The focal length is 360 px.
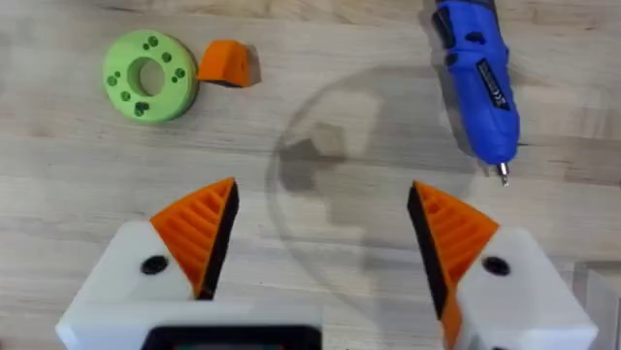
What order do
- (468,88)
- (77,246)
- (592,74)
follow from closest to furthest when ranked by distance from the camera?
(468,88)
(592,74)
(77,246)

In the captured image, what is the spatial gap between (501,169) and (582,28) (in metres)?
0.155

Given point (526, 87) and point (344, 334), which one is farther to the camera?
point (344, 334)

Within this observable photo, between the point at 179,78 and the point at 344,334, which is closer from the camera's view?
the point at 179,78

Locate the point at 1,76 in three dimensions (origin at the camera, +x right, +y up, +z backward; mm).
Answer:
(-332, 99, -376)

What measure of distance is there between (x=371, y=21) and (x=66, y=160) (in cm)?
35.6

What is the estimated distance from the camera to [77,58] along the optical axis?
1.209 feet

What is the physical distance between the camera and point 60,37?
0.366m

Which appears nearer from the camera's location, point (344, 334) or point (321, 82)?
point (321, 82)

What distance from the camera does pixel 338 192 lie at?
37.8cm

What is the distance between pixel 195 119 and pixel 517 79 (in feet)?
1.076

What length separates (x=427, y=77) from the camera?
1.161 feet

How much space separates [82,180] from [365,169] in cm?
30.9

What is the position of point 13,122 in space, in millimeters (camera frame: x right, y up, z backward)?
(-326, 51, -383)

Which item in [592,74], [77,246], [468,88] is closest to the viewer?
[468,88]

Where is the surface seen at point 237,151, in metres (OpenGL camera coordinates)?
(-0.082, 0.019, -0.376)

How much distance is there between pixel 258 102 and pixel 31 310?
1.211 feet

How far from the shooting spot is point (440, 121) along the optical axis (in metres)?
0.360

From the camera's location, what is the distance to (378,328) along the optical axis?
401mm

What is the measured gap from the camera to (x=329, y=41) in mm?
353

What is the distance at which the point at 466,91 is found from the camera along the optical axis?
0.321 metres

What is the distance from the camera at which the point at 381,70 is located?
13.98 inches

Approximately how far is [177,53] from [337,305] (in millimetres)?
313
